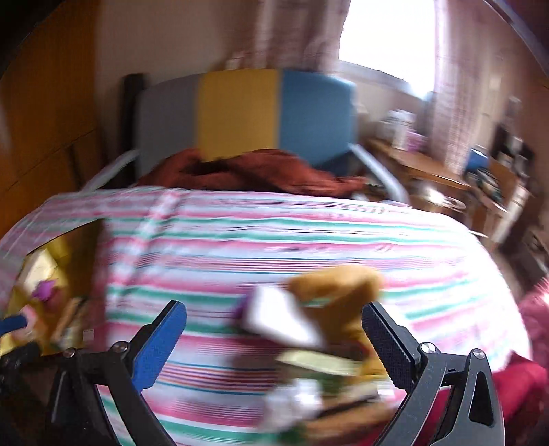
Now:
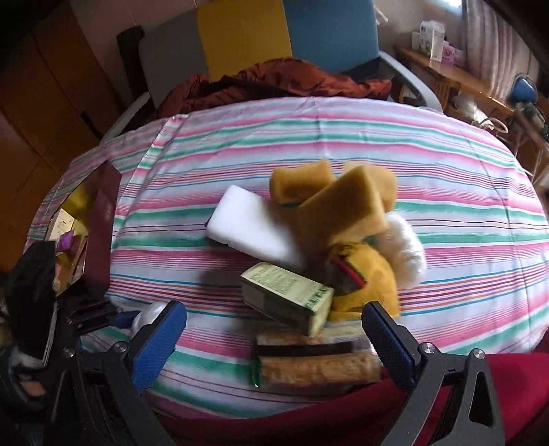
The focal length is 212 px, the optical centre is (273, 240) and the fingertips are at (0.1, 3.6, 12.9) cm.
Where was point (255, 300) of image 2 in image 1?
[297, 378]
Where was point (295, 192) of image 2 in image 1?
[322, 293]
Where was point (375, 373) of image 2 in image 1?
[387, 412]
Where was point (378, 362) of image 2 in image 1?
[388, 405]
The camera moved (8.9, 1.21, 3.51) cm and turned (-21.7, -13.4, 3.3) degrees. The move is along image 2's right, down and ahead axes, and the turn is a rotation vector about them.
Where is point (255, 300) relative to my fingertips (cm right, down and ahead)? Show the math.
Match in image 1: (297, 378)
Lens distortion: significant, but it mostly cancels in the depth
Corrected for the turn = (297, 378) rotated by (21.7, 13.4, -3.3) degrees = (347, 284)
Shift in x = 347 - 255 = 92 px
Pixels from centre = 347 - 273 = 74 px
Depth = (focal length · move right - pixels from centre · move ahead) / shift = (212 · 8.9 - 74 · 3.51) / 92 = (1886.8 - 259.74) / 92 = 1627.06 / 92 = 17.7 cm
Right of the camera ≈ -1.6 cm
Down from the camera ≈ 5.2 cm
From the fingertips = (right, down, depth) - fingertips = (-1.6, 5.2, 17.7) - (0.1, 3.6, 12.9) = (-1.7, 1.6, 4.8) cm
Is that point where the fingertips would close? no
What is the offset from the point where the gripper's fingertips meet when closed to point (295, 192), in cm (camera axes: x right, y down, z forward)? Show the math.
Match in image 1: (322, 293)
Lens distortion: small
Corrected for the turn = (322, 293) rotated by (21.7, 13.4, -3.3) degrees = (378, 208)
Shift in x = 378 - 295 = 83 px
Pixels from centre = 378 - 273 = 105 px
Depth = (focal length · move right - pixels from centre · move ahead) / shift = (212 · 8.9 - 105 · 3.51) / 83 = (1886.8 - 368.55) / 83 = 1518.25 / 83 = 18.3 cm
Right of the camera = (x - centre x) · depth / focal length = (295 - 273) · 18.3 / 212 = 1.9 cm
Down from the camera = (y - centre y) · depth / focal length = (192 - 240) · 18.3 / 212 = -4.1 cm
From the fingertips = (right, down, depth) - fingertips = (1.9, -4.1, 18.3) - (0.1, 3.6, 12.9) = (1.8, -7.7, 5.4) cm
Is that point where the fingertips would close? no
